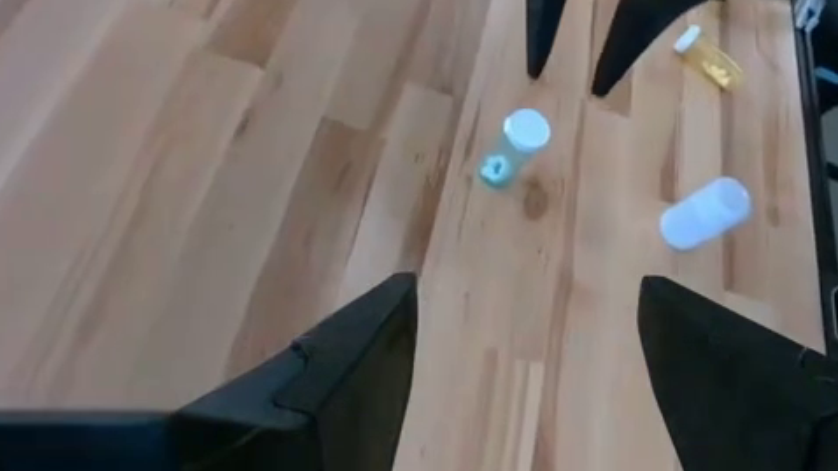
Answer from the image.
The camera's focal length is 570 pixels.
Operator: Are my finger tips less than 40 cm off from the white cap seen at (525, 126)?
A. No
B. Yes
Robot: B
